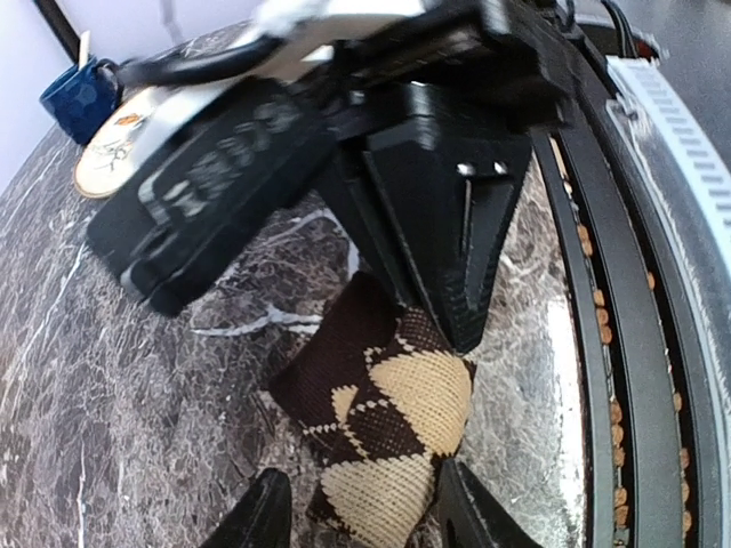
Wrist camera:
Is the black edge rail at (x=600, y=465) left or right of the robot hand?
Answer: right
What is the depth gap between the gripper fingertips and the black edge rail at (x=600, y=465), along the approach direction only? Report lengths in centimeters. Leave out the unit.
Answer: 1.3
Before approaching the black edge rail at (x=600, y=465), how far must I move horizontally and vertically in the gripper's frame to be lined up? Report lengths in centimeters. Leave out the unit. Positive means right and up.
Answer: 8.7, -2.4
